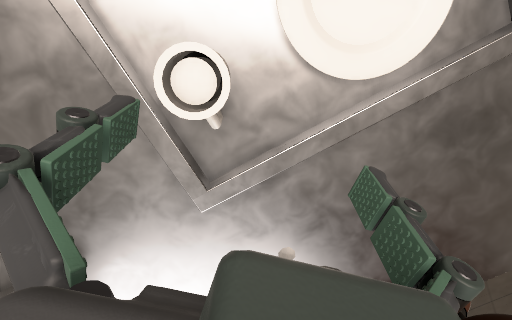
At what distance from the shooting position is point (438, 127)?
0.487 metres

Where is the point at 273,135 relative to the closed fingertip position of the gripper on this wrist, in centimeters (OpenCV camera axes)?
(3.2, -3.6, 30.6)

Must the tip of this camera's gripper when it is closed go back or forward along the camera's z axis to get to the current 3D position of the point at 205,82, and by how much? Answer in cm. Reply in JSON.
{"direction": "forward", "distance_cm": 19.4}

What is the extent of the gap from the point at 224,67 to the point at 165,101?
0.088m

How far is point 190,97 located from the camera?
0.372 meters

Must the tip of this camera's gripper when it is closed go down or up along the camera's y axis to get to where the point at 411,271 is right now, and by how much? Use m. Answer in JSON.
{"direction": "down", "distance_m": 0.053}

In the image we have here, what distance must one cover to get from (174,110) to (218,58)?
8.8 cm

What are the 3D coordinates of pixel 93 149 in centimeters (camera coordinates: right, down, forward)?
(-6.9, -0.4, 11.9)

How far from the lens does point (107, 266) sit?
558 millimetres

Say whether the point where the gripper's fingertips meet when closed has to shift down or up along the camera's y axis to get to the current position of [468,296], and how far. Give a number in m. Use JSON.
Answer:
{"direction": "down", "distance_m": 0.056}

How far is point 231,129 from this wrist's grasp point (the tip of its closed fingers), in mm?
305

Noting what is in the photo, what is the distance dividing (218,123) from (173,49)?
0.111 meters

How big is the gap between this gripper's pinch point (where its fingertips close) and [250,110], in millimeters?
299

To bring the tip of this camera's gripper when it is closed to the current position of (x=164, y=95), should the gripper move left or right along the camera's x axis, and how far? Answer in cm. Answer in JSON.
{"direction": "left", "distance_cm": 11.5}

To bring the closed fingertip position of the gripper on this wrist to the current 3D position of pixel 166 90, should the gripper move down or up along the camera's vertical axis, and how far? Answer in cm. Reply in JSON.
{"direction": "up", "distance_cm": 8.5}

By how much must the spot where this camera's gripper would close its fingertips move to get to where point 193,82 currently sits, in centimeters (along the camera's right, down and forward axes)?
(-7.9, -9.5, 19.3)

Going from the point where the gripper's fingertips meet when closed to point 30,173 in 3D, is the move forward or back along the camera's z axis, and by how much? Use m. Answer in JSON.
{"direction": "back", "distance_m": 0.086}

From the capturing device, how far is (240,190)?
1.554ft

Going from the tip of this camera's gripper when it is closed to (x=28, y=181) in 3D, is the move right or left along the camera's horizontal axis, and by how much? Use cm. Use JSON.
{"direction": "left", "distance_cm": 6.5}

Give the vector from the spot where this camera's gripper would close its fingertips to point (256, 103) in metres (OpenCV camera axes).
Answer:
(0.003, -0.087, 0.286)
